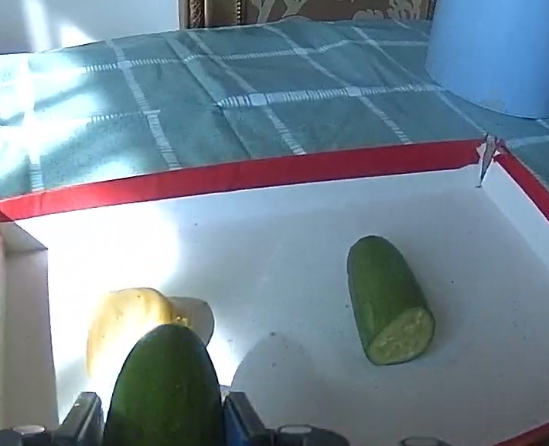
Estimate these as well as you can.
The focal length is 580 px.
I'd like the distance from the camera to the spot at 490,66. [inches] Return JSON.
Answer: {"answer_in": 19.5}
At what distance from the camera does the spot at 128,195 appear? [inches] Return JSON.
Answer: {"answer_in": 11.9}
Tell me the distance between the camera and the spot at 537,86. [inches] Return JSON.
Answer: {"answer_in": 19.5}
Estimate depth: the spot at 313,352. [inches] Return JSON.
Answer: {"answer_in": 10.1}
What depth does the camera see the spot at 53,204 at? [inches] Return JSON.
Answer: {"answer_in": 11.3}
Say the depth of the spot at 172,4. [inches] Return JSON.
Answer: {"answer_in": 25.3}
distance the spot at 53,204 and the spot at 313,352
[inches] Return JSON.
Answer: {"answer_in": 6.0}
